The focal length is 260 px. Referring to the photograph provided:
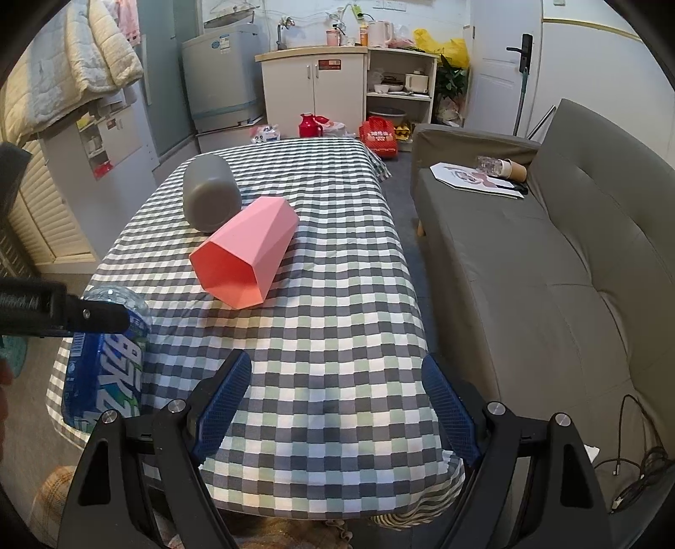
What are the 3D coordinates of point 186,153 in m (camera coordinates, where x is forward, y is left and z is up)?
(1.518, 1.113, 0.960)

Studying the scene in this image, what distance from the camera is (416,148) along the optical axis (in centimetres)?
85.7

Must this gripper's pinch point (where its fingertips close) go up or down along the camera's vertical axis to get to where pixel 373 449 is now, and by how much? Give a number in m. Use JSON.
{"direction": "down", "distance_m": 0.064}

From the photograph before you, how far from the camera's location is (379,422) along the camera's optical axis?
143 millimetres

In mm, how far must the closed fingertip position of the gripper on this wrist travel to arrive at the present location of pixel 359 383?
45

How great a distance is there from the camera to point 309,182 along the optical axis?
345 millimetres

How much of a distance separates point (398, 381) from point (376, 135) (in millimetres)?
1680

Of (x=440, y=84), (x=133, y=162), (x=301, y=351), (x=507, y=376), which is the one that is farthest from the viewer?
(x=440, y=84)

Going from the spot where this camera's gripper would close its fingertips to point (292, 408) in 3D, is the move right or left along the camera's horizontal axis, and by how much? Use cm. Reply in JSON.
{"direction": "left", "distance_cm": 3.0}

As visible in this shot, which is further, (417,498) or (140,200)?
(140,200)

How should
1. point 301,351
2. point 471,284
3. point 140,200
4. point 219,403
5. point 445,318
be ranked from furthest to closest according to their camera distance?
point 140,200, point 445,318, point 471,284, point 301,351, point 219,403

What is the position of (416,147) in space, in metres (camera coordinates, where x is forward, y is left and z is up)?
(0.854, -0.301, 0.515)

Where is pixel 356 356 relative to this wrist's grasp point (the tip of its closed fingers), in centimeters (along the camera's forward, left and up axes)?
(4.6, -1.3, -1.4)

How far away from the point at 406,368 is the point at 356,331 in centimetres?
4.6

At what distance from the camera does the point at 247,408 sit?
5.97 inches

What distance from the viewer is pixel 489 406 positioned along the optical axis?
69mm

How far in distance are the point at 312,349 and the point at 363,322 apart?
0.042 meters

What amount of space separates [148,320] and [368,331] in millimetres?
171

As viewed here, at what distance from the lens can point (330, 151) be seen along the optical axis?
0.424m

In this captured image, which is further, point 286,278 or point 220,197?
point 220,197

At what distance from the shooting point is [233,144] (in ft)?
5.377

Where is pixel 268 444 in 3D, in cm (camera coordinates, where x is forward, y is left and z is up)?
(13.6, 4.2, -10.0)

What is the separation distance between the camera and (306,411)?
0.496 ft

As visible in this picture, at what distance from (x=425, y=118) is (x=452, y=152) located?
1.133m

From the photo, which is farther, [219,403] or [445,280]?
[445,280]

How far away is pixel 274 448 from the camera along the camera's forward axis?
5.30 inches

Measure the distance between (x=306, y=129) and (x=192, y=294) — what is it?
144.7cm
